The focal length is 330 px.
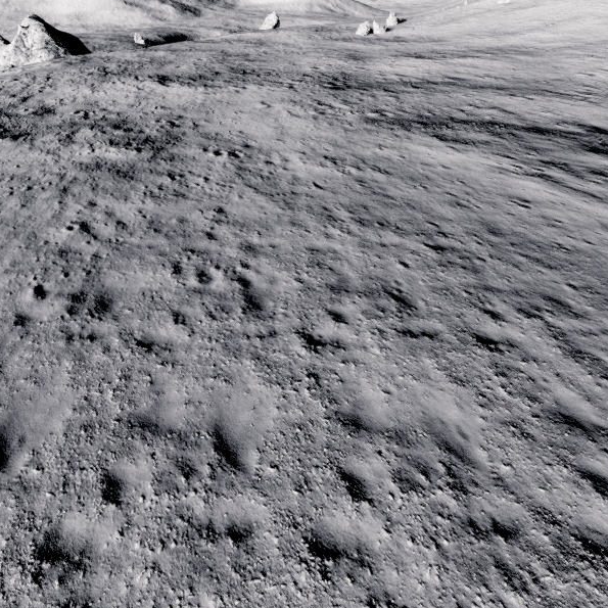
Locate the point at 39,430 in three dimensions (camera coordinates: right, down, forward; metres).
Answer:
(-5.08, 2.44, 6.27)

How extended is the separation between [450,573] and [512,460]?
227 centimetres

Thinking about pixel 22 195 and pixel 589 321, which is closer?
pixel 589 321

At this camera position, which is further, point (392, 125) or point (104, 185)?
point (392, 125)

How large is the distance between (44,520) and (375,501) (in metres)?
5.29

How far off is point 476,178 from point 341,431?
14.4m

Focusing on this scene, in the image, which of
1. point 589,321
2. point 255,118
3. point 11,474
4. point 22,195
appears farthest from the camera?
point 255,118

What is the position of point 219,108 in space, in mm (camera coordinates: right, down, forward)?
(-6691, -15411, 26292)

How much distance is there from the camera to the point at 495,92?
100 feet

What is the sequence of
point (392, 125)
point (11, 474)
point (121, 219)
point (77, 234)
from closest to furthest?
point (11, 474), point (77, 234), point (121, 219), point (392, 125)

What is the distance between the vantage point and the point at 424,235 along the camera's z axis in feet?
37.9

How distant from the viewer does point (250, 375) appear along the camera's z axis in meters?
7.18

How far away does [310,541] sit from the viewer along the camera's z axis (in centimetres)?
489

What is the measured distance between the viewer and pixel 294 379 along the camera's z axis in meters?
7.08

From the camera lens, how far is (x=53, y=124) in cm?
2312

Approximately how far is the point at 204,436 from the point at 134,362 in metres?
2.69

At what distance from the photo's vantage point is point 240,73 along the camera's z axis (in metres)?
40.3

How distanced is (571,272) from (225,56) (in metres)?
61.0

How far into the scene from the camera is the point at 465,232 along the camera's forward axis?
1170 centimetres

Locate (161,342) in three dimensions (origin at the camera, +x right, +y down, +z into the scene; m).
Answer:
(-3.43, 0.95, 7.92)

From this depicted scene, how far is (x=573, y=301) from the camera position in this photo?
8877 mm

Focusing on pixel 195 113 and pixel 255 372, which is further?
pixel 195 113

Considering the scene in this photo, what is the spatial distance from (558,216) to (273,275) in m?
11.3
